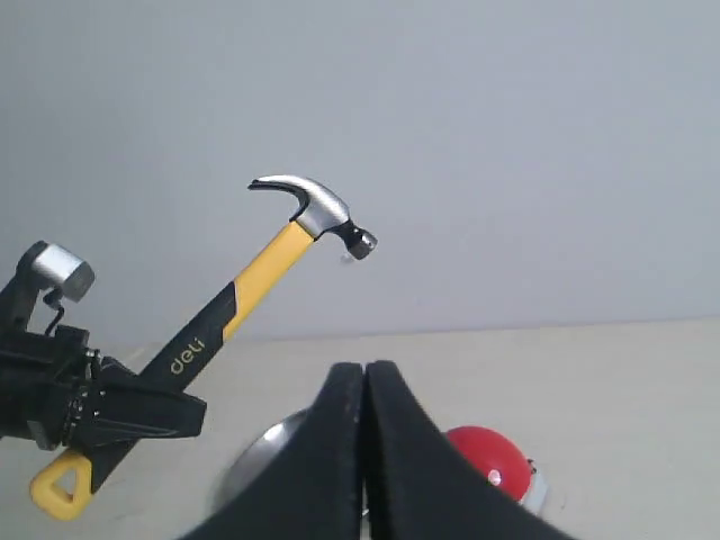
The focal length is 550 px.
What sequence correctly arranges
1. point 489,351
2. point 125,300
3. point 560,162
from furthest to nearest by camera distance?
point 125,300 > point 489,351 > point 560,162

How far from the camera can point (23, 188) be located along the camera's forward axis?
3.211ft

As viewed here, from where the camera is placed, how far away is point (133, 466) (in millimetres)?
710

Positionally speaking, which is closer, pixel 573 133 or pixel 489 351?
pixel 573 133

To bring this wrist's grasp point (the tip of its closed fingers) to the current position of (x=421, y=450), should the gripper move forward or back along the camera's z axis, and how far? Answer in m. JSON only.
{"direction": "back", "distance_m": 0.039}

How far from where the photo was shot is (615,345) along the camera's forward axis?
61.9 cm

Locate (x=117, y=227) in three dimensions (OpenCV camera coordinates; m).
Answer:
(-0.406, -0.034, 0.942)

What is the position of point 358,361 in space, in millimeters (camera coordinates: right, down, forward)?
(0, 158, 771)

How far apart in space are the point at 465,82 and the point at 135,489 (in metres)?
0.61

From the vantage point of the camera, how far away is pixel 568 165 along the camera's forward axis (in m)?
0.61

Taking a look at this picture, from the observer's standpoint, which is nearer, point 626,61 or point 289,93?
point 626,61

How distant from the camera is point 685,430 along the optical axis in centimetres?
48.0

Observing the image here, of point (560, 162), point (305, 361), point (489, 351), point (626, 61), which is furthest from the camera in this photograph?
point (305, 361)

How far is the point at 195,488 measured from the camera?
0.62 metres

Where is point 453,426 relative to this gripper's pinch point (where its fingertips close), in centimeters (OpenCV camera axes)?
(9.8, 15.2, 45.9)

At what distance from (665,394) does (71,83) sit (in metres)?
0.86

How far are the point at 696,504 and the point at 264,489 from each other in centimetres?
45.8

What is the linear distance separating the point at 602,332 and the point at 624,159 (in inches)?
8.00

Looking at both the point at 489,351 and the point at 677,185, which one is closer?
the point at 677,185

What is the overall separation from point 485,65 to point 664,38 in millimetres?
168

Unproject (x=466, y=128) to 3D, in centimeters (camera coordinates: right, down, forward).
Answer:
(12.4, -13.7, 63.7)

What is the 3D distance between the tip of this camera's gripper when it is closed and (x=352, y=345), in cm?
70.7

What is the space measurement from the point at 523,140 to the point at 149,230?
611 millimetres

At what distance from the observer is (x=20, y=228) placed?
1.05 meters

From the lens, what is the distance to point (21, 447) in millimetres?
864

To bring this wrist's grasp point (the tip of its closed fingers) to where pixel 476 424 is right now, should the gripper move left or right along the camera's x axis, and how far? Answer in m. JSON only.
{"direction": "right", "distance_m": 0.120}

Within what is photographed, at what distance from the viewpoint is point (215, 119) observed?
0.77 meters
